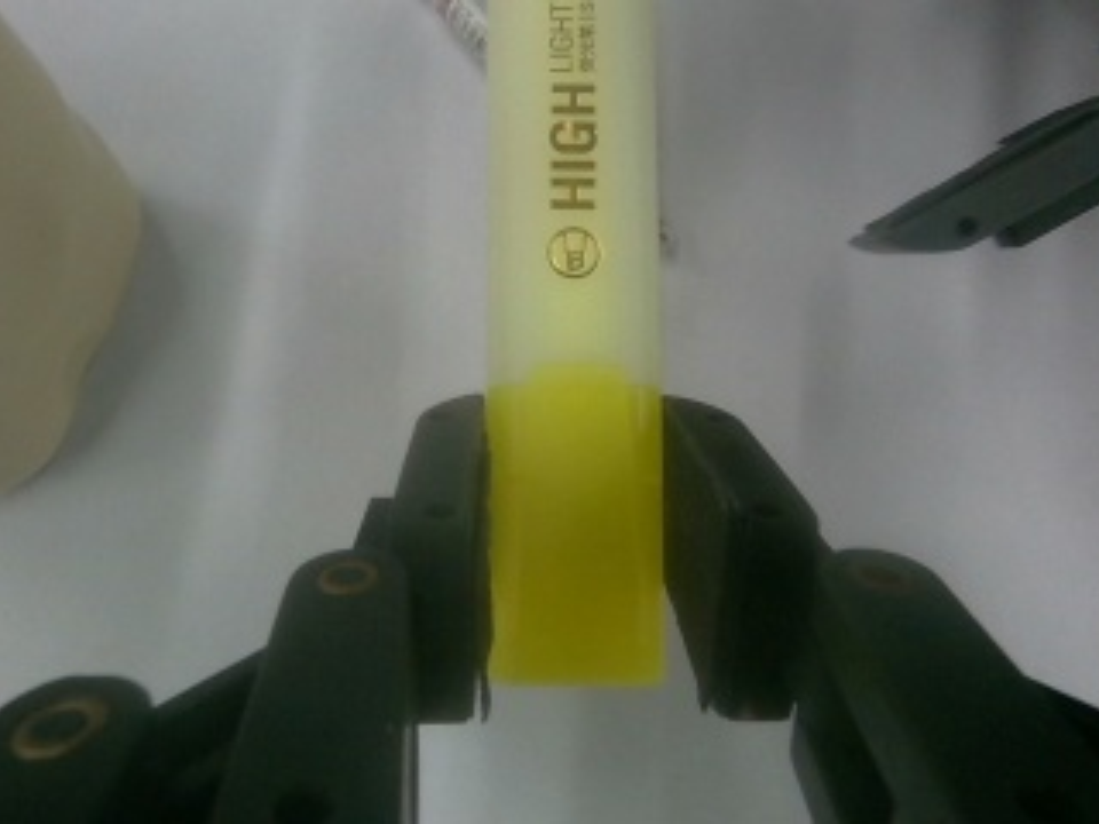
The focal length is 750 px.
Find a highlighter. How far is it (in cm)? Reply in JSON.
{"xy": [575, 406], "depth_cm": 8.1}
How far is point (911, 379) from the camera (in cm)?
17.6
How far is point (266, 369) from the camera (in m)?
0.166
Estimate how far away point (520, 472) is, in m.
0.081
